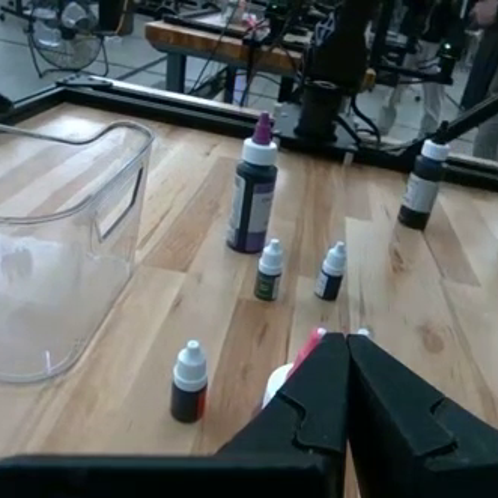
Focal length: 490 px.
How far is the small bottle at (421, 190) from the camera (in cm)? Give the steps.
Physical size ≈ 9.2 cm
Endpoints: (410, 226), (436, 144)
Size in pixels = √((436 - 410)² + (226 - 144)²) = 86 px
Depth = focal length · physical size / size in pixels = 490 · 9.2 / 86 = 52.4 cm
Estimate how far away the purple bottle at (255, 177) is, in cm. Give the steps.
Physical size ≈ 11.9 cm
Endpoints: (244, 252), (265, 112)
Size in pixels = √((265 - 244)² + (252 - 112)²) = 142 px
Depth = focal length · physical size / size in pixels = 490 · 11.9 / 142 = 41.1 cm
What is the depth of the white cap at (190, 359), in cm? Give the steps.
Physical size ≈ 2.6 cm
Endpoints: (190, 340), (190, 390)
Size in pixels = 390 - 340 = 50 px
Depth = focal length · physical size / size in pixels = 490 · 2.6 / 50 = 25.5 cm
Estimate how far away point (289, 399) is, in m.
0.073
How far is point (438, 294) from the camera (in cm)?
43.7
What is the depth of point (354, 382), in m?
0.085
